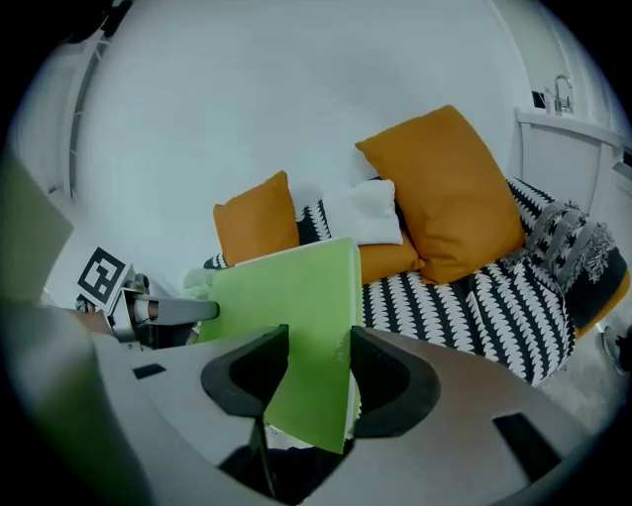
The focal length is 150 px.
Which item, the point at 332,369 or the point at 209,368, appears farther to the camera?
the point at 332,369

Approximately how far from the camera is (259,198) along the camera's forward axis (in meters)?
0.45

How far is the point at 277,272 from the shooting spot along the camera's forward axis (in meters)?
0.13

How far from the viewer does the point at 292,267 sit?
0.13 m

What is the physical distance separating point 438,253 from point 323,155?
1.612ft

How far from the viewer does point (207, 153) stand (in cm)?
48.7

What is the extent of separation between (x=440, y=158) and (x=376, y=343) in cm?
49.9

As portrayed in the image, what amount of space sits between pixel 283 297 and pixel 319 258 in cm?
4.4

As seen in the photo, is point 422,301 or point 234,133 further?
point 234,133

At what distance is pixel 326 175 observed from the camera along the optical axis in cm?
52.5

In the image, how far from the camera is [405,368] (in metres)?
0.04

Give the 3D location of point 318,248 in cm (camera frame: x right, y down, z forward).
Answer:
(0.2, -0.4, 12.4)

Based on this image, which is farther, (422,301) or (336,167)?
(336,167)

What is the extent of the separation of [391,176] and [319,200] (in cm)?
28.3

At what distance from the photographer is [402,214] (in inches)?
16.14

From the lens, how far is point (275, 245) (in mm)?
468

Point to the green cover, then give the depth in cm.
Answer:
[280, 306], 11.8 cm

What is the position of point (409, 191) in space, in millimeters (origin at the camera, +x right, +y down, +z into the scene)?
(258, -171, 355)
